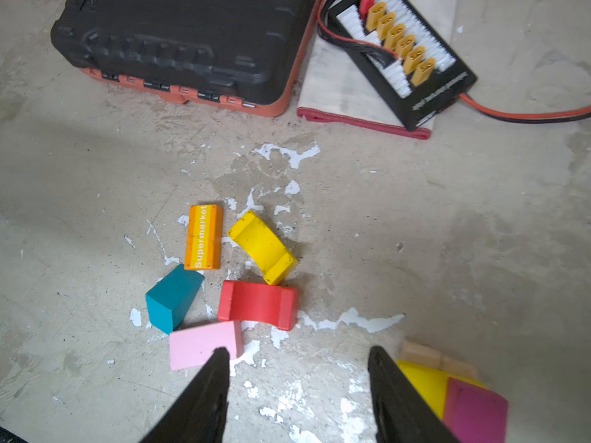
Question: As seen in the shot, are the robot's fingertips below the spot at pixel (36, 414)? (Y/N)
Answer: N.

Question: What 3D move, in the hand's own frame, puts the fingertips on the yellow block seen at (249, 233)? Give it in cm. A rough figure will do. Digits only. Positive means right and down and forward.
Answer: (-4, 2, 13)

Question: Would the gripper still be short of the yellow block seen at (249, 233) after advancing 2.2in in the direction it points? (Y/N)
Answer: Y.

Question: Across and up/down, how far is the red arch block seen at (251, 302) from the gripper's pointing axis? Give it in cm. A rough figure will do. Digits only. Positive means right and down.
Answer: (-4, 7)

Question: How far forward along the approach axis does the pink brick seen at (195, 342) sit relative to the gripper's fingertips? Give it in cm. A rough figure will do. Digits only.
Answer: 9

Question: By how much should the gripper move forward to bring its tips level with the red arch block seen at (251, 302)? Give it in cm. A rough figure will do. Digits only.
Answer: 10

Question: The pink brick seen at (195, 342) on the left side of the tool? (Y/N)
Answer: Y.

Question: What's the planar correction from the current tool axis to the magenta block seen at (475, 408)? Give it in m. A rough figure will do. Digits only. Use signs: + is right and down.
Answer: (0.11, 0.08)

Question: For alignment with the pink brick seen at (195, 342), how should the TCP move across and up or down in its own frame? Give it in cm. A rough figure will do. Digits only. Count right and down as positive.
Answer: (-8, 10)

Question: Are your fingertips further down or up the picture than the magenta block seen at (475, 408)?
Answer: Up.

